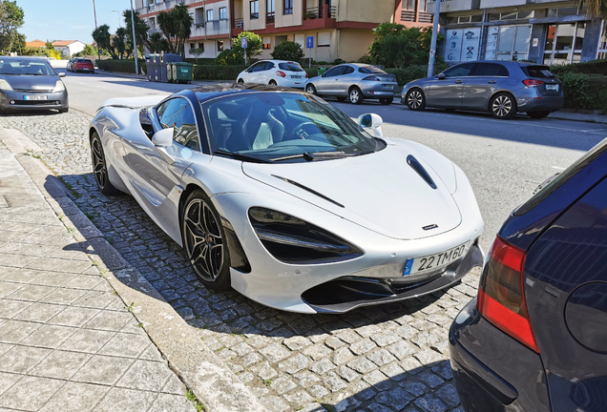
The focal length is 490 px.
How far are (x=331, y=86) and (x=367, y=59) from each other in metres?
14.6

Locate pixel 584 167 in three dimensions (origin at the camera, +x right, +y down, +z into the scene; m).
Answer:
(0.84, -0.12, 1.47)

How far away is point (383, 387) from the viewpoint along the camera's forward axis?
2463mm

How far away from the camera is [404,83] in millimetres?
22750

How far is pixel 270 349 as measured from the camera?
2.79m

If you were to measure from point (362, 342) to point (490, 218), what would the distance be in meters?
2.70

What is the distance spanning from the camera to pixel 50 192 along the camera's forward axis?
18.0 feet

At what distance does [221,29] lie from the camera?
48.6 meters

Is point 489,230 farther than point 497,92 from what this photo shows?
No

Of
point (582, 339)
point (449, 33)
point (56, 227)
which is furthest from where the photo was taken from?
point (449, 33)

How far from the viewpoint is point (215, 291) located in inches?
132

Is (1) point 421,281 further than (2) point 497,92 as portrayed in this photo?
No

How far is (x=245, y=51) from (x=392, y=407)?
35.7m

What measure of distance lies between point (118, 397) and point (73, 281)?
1.38 meters

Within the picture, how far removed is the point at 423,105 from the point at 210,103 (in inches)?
487

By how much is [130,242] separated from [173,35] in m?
51.0

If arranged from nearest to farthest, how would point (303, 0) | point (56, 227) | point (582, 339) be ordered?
point (582, 339)
point (56, 227)
point (303, 0)

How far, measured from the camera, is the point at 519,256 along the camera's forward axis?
1504 mm

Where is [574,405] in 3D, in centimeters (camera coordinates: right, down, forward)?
(70, 52, 129)

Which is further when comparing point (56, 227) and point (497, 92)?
point (497, 92)

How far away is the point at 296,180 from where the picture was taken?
122 inches

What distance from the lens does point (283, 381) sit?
252 centimetres

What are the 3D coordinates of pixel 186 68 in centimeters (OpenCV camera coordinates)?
(-749, -884, 3170)
